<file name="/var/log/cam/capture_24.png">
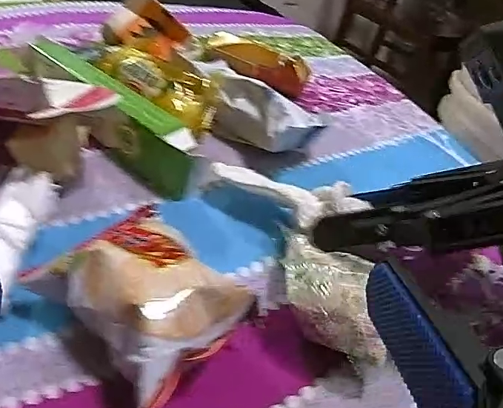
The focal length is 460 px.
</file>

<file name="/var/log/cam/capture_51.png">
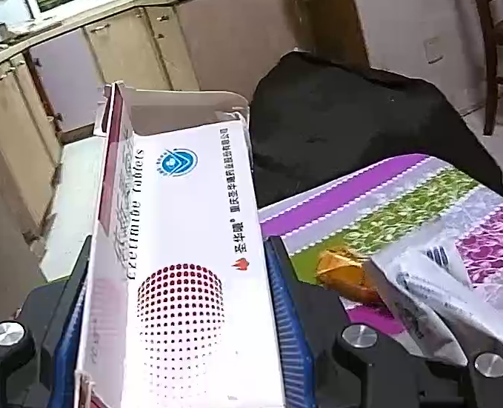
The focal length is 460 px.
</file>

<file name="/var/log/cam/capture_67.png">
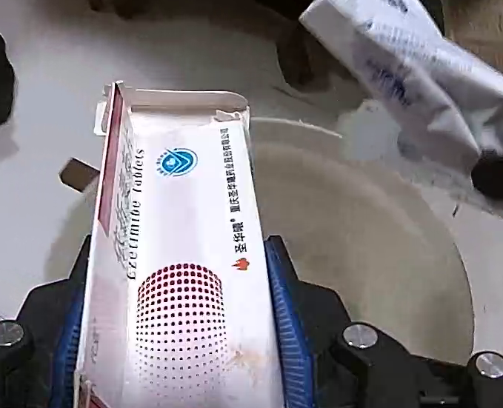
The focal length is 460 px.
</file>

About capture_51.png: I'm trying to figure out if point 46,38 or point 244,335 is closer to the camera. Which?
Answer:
point 244,335
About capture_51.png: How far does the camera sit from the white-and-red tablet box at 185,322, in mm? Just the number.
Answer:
103
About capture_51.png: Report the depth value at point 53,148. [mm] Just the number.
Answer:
2483
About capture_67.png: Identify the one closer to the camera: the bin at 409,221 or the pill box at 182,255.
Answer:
pill box
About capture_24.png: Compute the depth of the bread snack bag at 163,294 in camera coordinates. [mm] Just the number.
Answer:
159
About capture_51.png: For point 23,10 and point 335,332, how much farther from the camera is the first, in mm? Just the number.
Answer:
2786
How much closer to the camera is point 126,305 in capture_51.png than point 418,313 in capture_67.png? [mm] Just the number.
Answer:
172
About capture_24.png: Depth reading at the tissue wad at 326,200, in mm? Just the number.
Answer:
248
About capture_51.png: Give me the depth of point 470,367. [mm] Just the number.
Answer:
73
